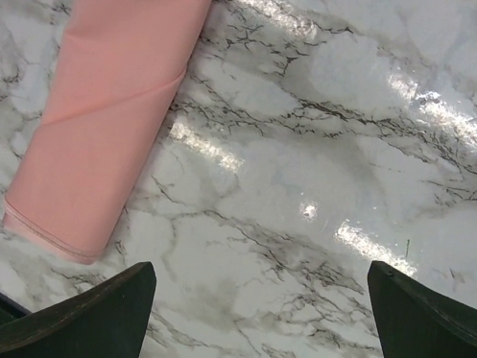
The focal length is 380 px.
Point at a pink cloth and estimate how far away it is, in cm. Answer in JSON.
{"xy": [129, 41], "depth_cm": 24.0}
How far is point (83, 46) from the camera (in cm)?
25.1
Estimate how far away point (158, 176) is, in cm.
29.0
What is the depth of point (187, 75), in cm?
25.9
